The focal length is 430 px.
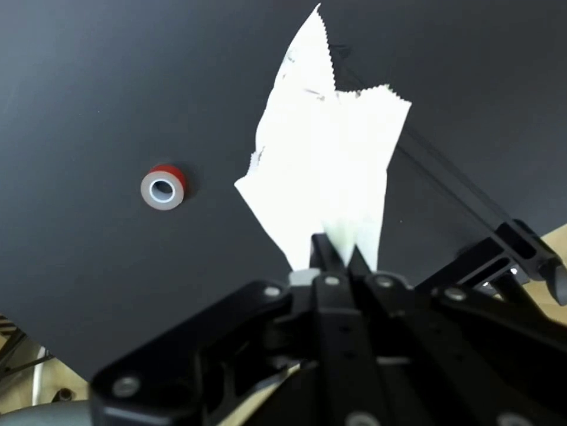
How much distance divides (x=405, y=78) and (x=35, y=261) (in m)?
0.537

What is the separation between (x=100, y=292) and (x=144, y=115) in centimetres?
27.5

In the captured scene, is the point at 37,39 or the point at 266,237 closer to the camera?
the point at 37,39

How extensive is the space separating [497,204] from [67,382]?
1.806 meters

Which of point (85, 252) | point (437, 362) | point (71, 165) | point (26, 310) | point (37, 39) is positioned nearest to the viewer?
point (437, 362)

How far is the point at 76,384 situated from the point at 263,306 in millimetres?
1975

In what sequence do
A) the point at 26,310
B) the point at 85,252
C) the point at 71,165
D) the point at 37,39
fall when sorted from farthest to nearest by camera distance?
the point at 26,310 > the point at 85,252 > the point at 71,165 > the point at 37,39

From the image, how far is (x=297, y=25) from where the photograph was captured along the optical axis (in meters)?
0.462

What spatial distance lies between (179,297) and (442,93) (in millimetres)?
436

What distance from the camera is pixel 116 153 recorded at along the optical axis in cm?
51.9

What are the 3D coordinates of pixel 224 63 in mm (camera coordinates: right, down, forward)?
(-66, -165, 476)

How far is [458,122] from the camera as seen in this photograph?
20.46 inches

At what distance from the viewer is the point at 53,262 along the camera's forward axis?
0.587 m

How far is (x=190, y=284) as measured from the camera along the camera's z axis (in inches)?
24.05

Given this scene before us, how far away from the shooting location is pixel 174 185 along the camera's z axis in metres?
0.513

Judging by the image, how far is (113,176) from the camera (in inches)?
20.97

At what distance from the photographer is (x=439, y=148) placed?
0.533 m

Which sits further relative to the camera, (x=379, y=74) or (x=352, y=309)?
(x=379, y=74)

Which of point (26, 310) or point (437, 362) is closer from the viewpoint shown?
point (437, 362)

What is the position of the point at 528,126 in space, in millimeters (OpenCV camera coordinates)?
(285, -101, 527)

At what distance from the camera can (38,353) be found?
154.8 cm

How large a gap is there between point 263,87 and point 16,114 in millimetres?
293

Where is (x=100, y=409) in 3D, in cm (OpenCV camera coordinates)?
(-3.3, 3.6, 7.7)
